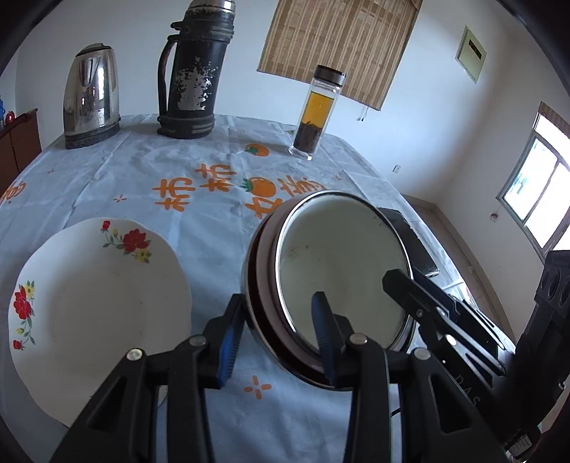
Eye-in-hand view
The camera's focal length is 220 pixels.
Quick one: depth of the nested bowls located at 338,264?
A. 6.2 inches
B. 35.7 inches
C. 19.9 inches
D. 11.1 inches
A. 6.2 inches

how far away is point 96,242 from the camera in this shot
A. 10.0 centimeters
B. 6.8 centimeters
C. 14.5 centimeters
C. 14.5 centimeters

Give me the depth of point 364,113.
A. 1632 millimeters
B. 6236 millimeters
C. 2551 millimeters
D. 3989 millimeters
A. 1632 millimeters

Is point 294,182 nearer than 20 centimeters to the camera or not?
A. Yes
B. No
B. No

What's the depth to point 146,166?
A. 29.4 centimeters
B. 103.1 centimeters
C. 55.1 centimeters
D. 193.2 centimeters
A. 29.4 centimeters

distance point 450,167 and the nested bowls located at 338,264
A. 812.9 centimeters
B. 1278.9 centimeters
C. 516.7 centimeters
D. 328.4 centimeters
D. 328.4 centimeters

